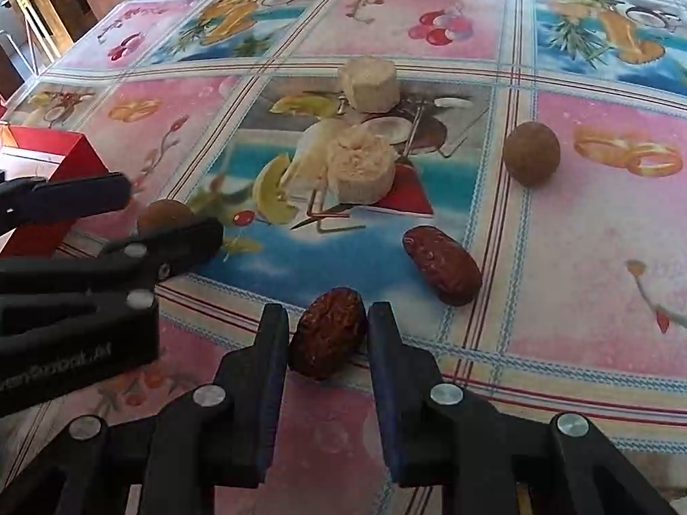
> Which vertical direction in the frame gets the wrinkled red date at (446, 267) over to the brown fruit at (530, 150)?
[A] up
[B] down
[A]
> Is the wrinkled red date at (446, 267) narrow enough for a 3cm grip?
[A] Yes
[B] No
[A]
